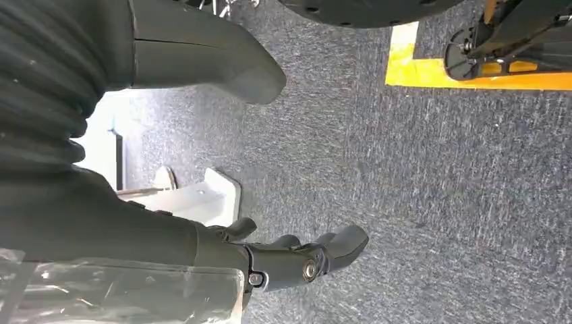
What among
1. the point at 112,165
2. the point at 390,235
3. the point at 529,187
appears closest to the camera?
the point at 529,187

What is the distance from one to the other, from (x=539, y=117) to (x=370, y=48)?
382 mm

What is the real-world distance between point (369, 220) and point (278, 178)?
1.211 feet

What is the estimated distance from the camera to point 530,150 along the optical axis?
0.513 m

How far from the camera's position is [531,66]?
0.494 meters

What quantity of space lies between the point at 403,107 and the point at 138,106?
1.966m

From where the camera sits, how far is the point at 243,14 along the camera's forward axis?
3.506ft

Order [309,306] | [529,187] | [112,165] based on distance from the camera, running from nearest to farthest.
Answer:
[529,187]
[309,306]
[112,165]

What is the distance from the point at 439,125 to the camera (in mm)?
623

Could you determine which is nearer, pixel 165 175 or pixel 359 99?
pixel 359 99

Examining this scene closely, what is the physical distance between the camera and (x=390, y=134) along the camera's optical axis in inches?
27.82

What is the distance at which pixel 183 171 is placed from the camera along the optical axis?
5.234 feet

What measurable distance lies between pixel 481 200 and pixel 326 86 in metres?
0.480

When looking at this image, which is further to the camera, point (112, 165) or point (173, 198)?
point (112, 165)

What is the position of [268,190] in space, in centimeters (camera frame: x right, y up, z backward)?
(-6.5, -9.4, -106.4)

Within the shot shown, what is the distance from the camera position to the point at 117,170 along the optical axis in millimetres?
2582

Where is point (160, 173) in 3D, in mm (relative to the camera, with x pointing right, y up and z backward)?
(-769, -59, -1781)

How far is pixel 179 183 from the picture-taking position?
1.662m

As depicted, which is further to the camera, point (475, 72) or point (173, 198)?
point (173, 198)

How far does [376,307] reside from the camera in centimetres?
76.1

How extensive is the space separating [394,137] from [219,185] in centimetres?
78.6

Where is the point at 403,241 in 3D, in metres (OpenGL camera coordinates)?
(0.281, -0.186, -0.697)

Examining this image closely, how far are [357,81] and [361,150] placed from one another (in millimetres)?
182
